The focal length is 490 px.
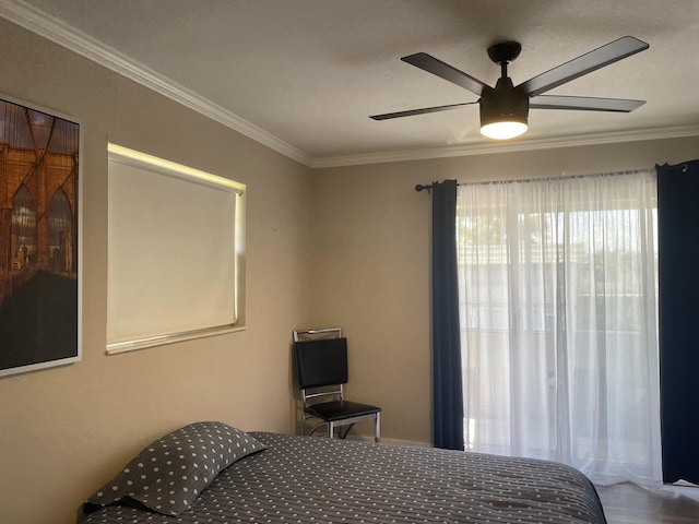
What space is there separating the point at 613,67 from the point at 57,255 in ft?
9.08

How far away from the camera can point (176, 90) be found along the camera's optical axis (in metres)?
2.68

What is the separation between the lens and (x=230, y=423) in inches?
125

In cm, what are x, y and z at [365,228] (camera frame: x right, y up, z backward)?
(14, 29, -427)

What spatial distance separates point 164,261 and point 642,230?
3.22m

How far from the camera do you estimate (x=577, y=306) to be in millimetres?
3617

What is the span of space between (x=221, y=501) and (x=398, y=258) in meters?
2.51

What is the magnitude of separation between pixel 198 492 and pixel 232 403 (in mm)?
1046

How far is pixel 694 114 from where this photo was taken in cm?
321

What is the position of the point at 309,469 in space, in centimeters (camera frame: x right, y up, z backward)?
(-20, -106, -247)

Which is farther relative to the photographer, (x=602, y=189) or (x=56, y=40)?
(x=602, y=189)

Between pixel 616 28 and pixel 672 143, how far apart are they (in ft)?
6.00

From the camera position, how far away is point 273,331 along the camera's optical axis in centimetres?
373

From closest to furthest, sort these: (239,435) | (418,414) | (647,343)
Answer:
(239,435) → (647,343) → (418,414)

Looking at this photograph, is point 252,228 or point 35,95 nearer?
point 35,95

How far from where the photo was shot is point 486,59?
2.38 metres

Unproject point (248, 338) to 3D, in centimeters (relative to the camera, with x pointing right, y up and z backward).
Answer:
(-70, -54, -339)

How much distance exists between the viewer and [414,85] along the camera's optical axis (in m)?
2.69

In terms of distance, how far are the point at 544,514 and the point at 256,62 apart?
2.39 m

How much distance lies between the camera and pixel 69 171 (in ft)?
6.85

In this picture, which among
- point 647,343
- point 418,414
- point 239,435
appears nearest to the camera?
point 239,435

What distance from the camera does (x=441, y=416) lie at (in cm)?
391
